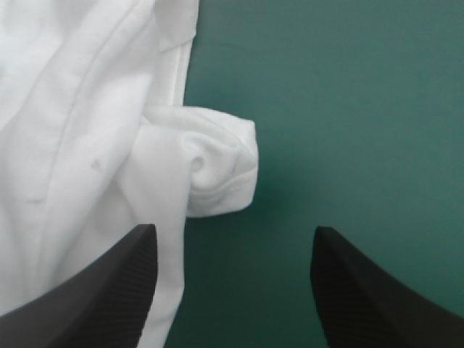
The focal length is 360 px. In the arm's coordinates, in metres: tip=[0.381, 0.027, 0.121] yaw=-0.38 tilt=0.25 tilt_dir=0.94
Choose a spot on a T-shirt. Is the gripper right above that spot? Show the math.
T-shirt: at (217, 163)
Going straight down, the gripper lands at: (227, 215)
Gap right in the image ≈ -0.006 m
Gap up in the image ≈ 0.027 m
Image right, in the arm's axes = (cos(yaw), sin(yaw)) = (cos(-0.38), sin(-0.38)) = (0.929, -0.371)
Image up, in the arm's axes = (-sin(yaw), cos(yaw)) = (0.371, 0.929)
Move = gap right × image right + gap up × image up = -0.006 × (0.929, -0.371) + 0.027 × (0.371, 0.929) = (0.004, 0.027) m
Target = tip + move = (0.381, 0.027) + (0.004, 0.027) = (0.385, 0.054) m
Length of the move = √(0.004² + 0.027²) = 0.027 m
Lined up (within 0.02 m)? 0.027 ≥ 0.02, so no
